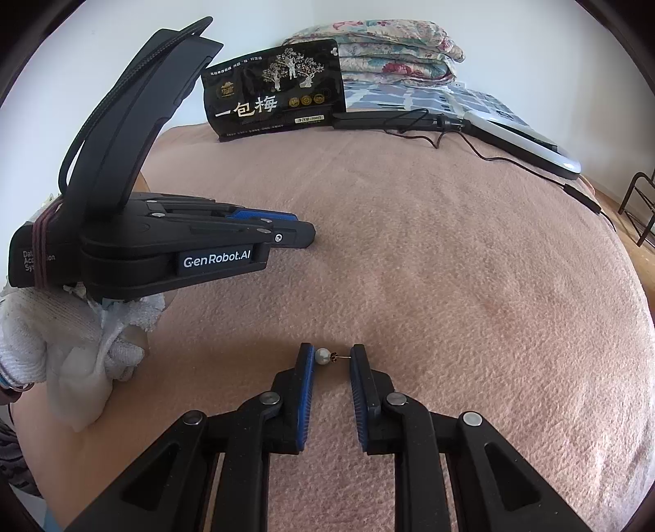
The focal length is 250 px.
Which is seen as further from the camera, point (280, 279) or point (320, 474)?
point (280, 279)

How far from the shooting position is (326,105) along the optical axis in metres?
0.319

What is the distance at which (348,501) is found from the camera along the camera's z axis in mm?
79

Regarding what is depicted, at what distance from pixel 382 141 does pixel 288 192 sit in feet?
0.541

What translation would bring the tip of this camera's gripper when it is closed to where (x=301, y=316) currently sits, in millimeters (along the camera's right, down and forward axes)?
(-16, -19, 9)

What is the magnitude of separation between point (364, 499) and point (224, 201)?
25.8cm

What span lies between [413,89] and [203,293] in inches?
38.24

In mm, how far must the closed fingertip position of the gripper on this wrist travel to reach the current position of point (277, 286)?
54

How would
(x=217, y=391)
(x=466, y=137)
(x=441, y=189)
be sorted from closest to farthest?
1. (x=217, y=391)
2. (x=441, y=189)
3. (x=466, y=137)

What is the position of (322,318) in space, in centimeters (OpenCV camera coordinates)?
(-0.4, 1.9, 13.6)

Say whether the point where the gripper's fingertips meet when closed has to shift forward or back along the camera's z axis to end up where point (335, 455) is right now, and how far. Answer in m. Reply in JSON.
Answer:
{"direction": "back", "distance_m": 0.036}

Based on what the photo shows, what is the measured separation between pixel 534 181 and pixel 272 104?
40.3cm

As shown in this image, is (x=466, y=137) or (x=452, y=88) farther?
(x=452, y=88)

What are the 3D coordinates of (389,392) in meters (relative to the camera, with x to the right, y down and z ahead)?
(0.021, 0.038, 0.080)

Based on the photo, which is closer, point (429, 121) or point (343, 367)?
point (343, 367)

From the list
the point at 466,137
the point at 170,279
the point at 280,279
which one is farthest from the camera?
the point at 466,137

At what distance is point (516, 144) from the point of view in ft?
0.830

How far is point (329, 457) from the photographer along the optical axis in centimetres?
9.2

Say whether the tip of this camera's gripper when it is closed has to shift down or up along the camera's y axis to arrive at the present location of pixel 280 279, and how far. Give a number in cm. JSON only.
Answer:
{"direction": "up", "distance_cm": 3.9}

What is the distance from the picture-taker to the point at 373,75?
74.7 cm

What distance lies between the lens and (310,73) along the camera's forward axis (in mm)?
286

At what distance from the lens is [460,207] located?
18.9cm

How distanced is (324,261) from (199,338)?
9.3 cm

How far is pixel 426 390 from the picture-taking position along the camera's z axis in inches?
4.19

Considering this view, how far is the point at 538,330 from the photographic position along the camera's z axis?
0.372 ft

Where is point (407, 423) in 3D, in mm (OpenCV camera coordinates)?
(23, 40, 63)

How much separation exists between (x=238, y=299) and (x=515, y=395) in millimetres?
170
